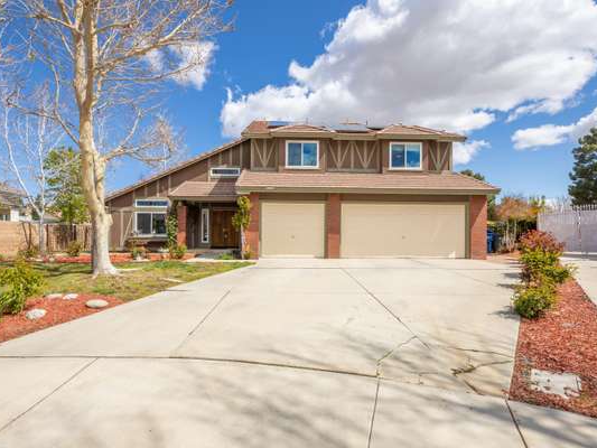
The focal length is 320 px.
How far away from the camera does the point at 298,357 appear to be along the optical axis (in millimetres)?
3527

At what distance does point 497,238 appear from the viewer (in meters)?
17.7

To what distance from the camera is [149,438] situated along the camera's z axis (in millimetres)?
2218

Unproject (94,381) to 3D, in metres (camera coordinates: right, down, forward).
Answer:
(-1.95, 1.50, 3.00)

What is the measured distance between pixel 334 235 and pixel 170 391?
11.6m

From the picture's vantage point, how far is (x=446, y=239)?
14.6 metres

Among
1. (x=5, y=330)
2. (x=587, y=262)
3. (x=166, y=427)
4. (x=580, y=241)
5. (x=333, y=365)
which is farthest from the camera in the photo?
(x=580, y=241)

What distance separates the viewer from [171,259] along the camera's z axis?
13.5 m

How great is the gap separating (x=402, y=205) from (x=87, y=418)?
1376 cm

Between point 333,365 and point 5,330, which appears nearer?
point 333,365

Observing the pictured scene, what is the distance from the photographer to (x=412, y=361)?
353cm

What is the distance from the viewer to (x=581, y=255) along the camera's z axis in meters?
14.2

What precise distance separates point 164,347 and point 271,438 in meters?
2.14

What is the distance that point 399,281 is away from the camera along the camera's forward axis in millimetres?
8372

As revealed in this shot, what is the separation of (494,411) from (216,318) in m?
3.71

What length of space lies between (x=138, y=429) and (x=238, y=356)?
132 cm

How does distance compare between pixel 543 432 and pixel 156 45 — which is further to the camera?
pixel 156 45

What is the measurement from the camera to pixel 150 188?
17.7 m

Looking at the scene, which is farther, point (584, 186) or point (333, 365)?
point (584, 186)

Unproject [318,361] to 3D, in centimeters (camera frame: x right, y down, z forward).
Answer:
(21, 148, 345)

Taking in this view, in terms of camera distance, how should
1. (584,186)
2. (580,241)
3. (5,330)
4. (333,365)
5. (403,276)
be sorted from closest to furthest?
(333,365), (5,330), (403,276), (580,241), (584,186)

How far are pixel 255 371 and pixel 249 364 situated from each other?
0.17 m

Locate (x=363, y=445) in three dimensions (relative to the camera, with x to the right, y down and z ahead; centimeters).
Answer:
(44, 150, 219)
